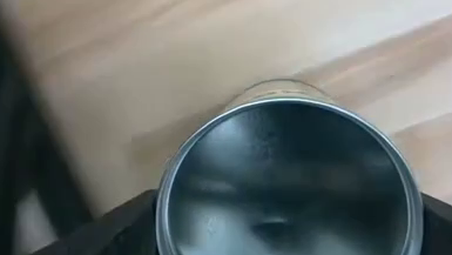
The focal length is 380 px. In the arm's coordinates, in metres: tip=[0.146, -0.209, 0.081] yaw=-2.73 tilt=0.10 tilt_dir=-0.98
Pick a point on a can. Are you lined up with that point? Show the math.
Can: pixel (288, 213)
Where the gripper would land: (282, 206)
Offset right in the picture ≈ 0.001 m
Offset up in the picture ≈ 0.001 m
Picture right, in the arm's axes = (cos(yaw), sin(yaw)) = (cos(-2.73), sin(-2.73)) = (-0.916, -0.400)
Picture up, in the arm's axes = (-sin(yaw), cos(yaw)) = (0.400, -0.916)
Move = offset right * picture right + offset up * picture up = 0.001 * (-0.916, -0.400) + 0.001 * (0.400, -0.916) = (-0.001, -0.001) m
Goal = tip + move = (0.146, -0.209) + (-0.001, -0.001) = (0.145, -0.210) m
Distance to move = sqrt((-0.001)^2 + (-0.001)^2) = 0.001 m
Lined up (within 0.02 m)? 0.001 < 0.02, so yes
